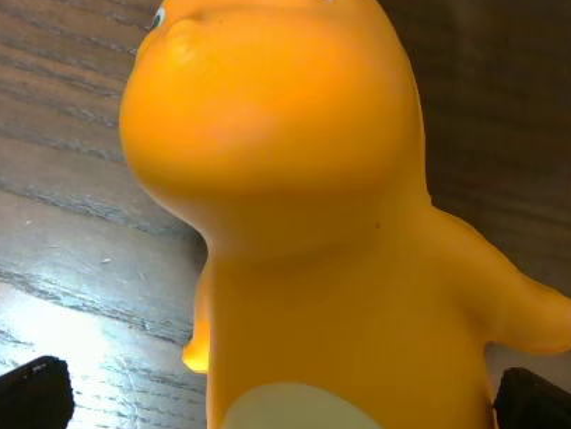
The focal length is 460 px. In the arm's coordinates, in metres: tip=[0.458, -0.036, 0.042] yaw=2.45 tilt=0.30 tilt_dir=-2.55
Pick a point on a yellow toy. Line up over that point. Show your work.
Yellow toy: pixel (360, 292)
Going straight down, the gripper lands at: (279, 399)
Gap right in the image ~ 0.016 m
Gap up in the image ~ 0.023 m
Image right, in the arm's axes = (cos(yaw), sin(yaw)) = (cos(2.45), sin(2.45)) = (-0.770, 0.638)
Image up, in the arm's axes = (-sin(yaw), cos(yaw)) = (-0.638, -0.770)
Move = gap right * image right + gap up * image up = 0.016 * (-0.770, 0.638) + 0.023 * (-0.638, -0.770) = (-0.027, -0.008) m
Target = tip + move = (0.458, -0.036) + (-0.027, -0.008) = (0.431, -0.044) m
Length of the move = sqrt((-0.027)**2 + (-0.008)**2) = 0.028 m
Lined up already (within 0.02 m)? 0.028 >= 0.02, so no
